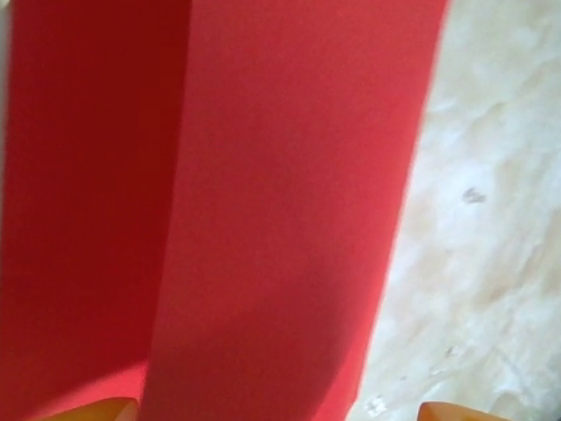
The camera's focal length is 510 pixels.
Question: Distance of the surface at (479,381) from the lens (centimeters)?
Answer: 23.7 cm

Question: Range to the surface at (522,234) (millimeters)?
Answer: 207 mm

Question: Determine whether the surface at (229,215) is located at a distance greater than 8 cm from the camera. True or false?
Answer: True

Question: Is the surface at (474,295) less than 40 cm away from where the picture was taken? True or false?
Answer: True

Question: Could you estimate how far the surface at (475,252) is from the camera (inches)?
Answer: 7.3 in

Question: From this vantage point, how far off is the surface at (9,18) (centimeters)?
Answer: 7.1 cm

